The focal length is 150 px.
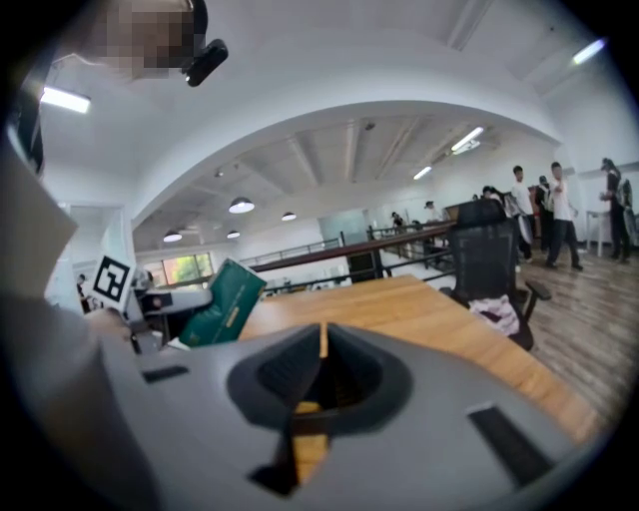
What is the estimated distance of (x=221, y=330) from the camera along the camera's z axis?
18.2 cm

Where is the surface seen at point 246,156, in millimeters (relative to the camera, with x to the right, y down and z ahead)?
(-1935, -2385, 3168)

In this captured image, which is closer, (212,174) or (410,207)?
(212,174)

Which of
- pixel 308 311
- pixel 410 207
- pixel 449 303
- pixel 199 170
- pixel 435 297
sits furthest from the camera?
pixel 410 207

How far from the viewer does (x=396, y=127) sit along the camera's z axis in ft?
9.283

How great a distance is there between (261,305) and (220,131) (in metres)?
1.653

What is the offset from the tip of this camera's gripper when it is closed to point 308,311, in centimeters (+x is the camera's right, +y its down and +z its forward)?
(-6.4, 23.6, 57.2)

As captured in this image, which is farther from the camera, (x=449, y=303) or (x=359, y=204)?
(x=359, y=204)

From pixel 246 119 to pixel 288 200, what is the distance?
17.762 feet

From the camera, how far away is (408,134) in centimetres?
288.6

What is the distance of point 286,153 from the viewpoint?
140.77 inches

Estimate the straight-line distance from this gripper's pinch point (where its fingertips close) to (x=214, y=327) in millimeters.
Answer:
177

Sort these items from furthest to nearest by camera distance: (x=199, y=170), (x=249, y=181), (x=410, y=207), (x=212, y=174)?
(x=410, y=207)
(x=249, y=181)
(x=212, y=174)
(x=199, y=170)

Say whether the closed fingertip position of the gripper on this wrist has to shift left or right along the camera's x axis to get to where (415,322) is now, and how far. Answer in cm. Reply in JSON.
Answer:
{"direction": "right", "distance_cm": 31.0}

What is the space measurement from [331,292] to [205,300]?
73.4 centimetres

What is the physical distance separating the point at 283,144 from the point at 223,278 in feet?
13.377

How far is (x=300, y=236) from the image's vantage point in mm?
6331

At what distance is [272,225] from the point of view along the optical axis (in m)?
6.419

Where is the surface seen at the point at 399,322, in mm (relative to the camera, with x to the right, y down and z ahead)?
(259, 243, 447)

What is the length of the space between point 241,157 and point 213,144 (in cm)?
262.6

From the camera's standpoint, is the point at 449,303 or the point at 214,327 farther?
the point at 449,303

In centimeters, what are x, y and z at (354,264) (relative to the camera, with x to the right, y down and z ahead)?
(106.8, 47.1, 495.7)

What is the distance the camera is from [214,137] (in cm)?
107.7

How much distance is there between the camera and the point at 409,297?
583mm

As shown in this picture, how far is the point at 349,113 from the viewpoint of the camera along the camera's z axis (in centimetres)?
101.1

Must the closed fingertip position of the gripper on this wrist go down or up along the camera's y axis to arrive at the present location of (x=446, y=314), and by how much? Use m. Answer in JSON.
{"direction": "down", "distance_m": 0.161}

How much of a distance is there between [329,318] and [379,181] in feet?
21.266
